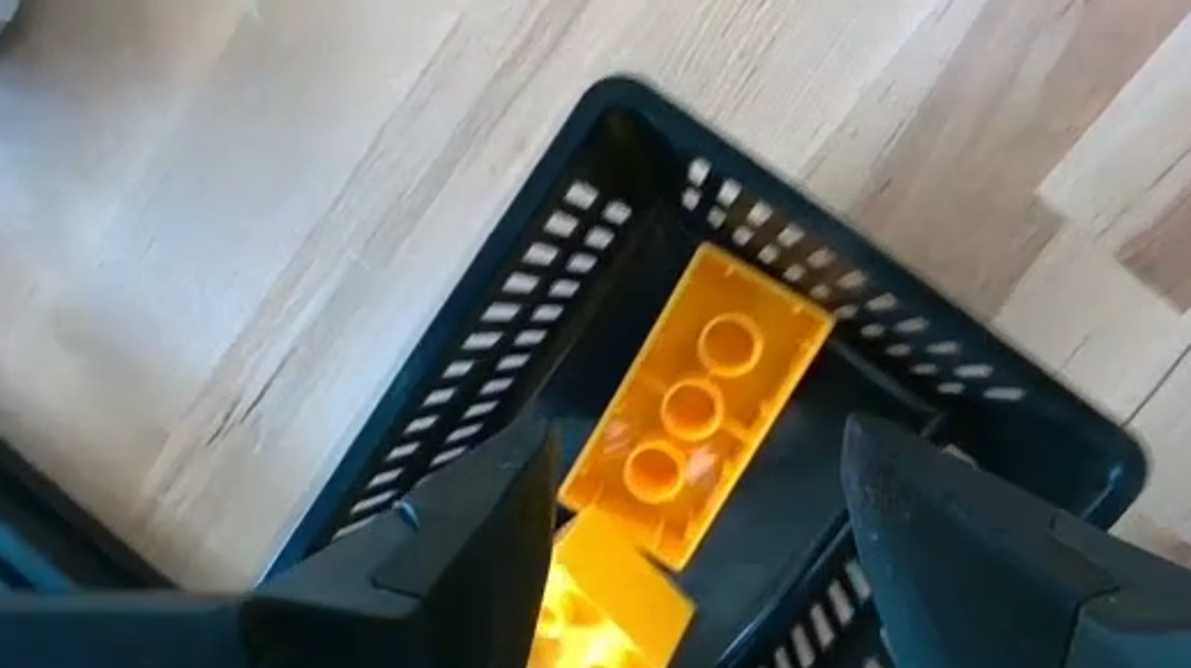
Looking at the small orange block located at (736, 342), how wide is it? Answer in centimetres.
3.1 centimetres
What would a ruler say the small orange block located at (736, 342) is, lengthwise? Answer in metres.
0.062 metres
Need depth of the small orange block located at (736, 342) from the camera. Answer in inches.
6.2 inches
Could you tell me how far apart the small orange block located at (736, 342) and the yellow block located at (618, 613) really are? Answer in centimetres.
5.9 centimetres
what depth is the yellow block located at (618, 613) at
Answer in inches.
5.7 inches
